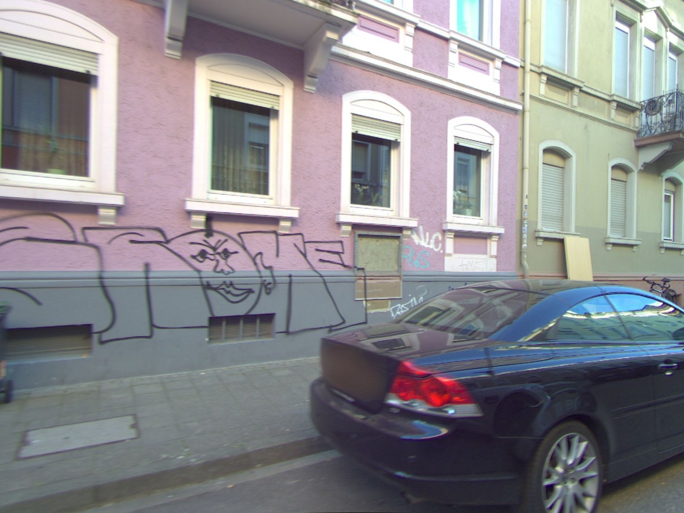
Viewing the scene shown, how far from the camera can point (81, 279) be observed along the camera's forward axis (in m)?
4.70

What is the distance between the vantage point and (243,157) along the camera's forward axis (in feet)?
20.7

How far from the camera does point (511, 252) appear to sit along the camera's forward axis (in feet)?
27.0

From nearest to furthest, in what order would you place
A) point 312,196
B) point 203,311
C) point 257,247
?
1. point 203,311
2. point 257,247
3. point 312,196

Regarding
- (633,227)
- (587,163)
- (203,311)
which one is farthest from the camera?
(633,227)

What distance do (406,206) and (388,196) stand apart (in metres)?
0.34

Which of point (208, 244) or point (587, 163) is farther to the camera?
point (587, 163)

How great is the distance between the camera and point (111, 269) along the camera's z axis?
4.93 metres

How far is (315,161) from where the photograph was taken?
615cm

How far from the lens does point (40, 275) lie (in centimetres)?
456

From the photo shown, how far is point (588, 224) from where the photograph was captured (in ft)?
31.1

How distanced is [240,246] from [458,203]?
4.70 metres

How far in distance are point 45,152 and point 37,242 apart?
1.20m

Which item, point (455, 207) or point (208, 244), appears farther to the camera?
point (455, 207)

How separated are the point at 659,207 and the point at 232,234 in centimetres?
1155

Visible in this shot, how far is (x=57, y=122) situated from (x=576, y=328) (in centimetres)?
609

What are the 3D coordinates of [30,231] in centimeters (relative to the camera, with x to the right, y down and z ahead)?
(-326, -25, 454)

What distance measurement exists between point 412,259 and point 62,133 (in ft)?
16.9

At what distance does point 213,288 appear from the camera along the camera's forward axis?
17.7 ft

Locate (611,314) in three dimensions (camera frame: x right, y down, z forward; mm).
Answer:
(1910, 397, 2908)

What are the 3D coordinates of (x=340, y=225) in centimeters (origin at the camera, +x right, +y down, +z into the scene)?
(-1, -44, 626)

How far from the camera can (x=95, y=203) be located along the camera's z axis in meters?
4.72
